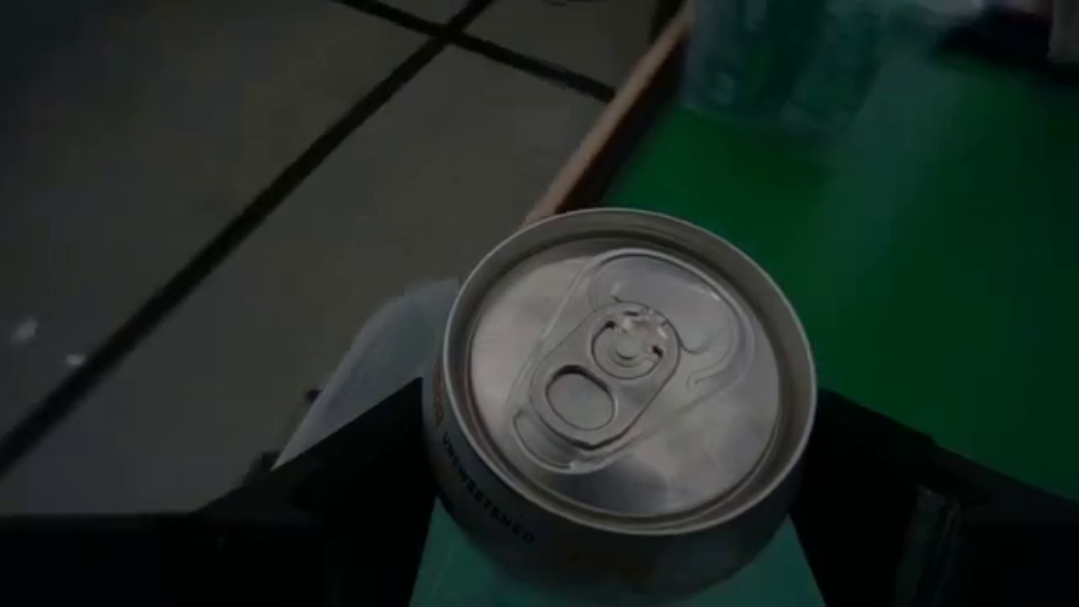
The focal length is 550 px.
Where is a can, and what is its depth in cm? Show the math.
Location: (622, 392)
Edge pixels: (434, 365), (805, 450)
Apparent size = sqrt((805 - 434)^2 + (450 - 365)^2) = 381 px
True size ≈ 5.4 cm
Distance from the camera = focal length * true size / apparent size = 550 * 5.4 / 381 = 7.8 cm
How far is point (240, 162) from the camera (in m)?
1.61
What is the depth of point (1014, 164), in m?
0.44
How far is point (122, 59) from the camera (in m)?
1.85
